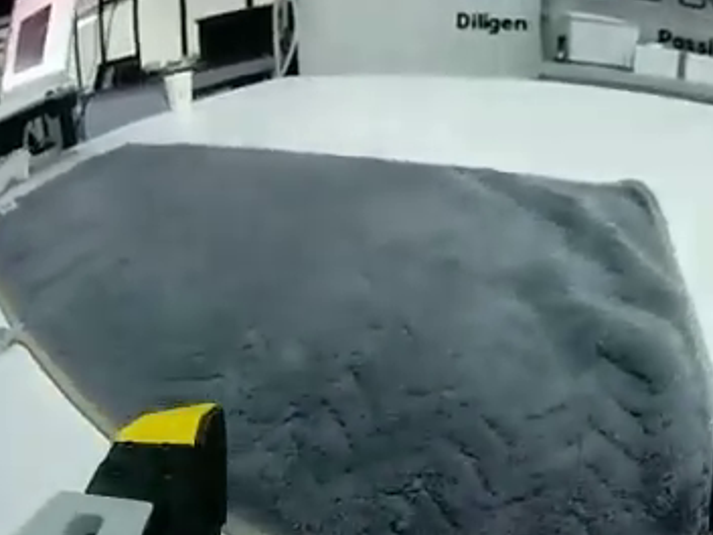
what is distance of pixel (x=213, y=92) to the camera
(in metres) Digits only.
2.51
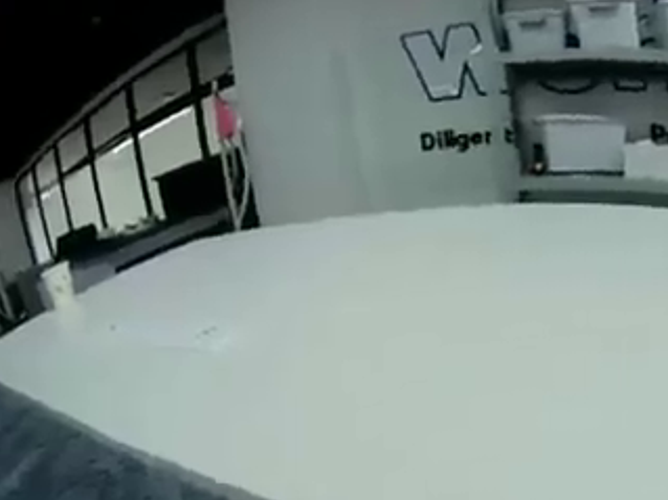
what is distance of pixel (x=243, y=80) to the camera
(in metres) Digits only.
2.94
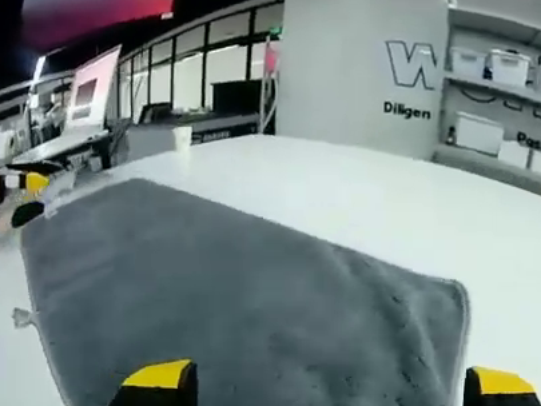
what is distance of pixel (x=249, y=18) to the camera
(in metres) Digits only.
3.68
